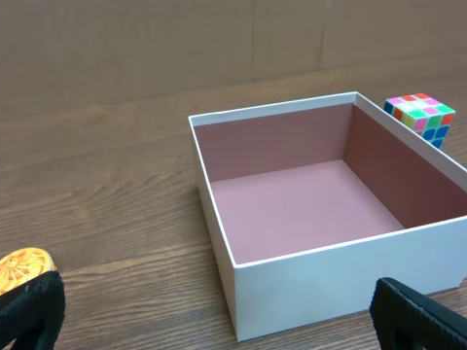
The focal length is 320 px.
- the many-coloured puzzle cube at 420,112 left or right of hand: right
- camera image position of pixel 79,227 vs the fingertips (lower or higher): higher
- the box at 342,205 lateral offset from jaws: right 13.2 centimeters
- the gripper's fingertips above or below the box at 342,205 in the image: below
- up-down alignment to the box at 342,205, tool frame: down 10.3 centimeters
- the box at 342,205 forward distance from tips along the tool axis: 21.7 centimeters
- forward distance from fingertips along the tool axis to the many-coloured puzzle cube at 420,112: 30.0 centimeters
